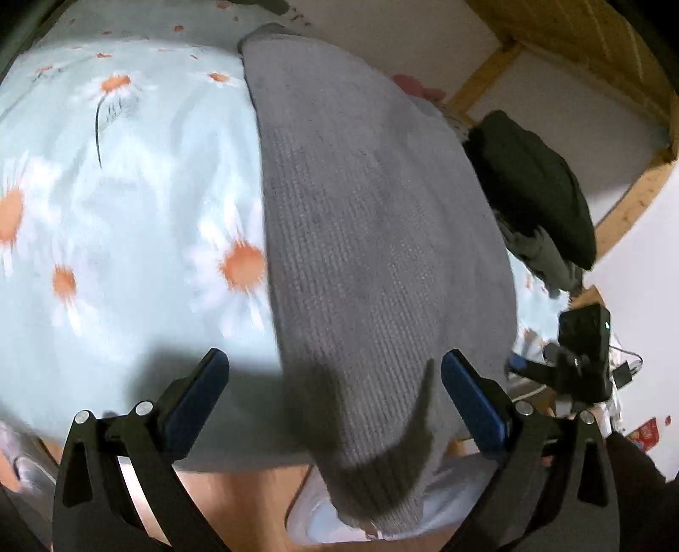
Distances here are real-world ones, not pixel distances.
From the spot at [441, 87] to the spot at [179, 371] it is 1786 mm.
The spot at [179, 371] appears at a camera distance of 97 mm.
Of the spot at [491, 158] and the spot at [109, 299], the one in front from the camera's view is the spot at [109, 299].
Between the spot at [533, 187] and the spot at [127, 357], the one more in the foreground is the spot at [127, 357].
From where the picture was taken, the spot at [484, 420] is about 66 mm away.
